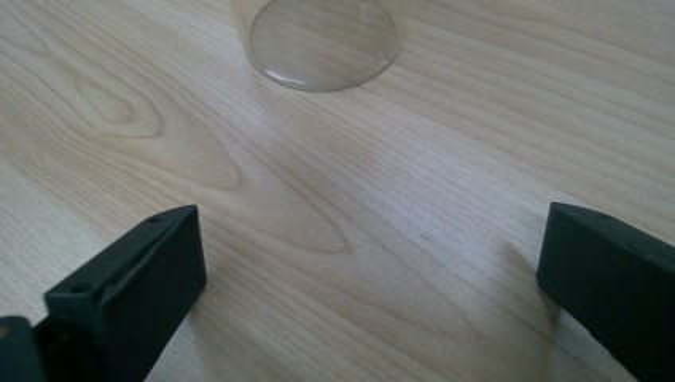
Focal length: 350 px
What distance separates point <462, 142> from the camera?
4.6 inches.
Verify: point <72, 104> has smaller depth from the camera than point <470, 236>. Answer yes or no.
No.
Which has the lower depth value, point <193, 327> or point <80, 109>?
Point <193, 327>.
how far away is point <462, 142> from point <72, 104>
5.5 inches.
Say the depth of point <156, 69>.
5.2 inches.
Range to point <242, 199>?
4.3 inches.
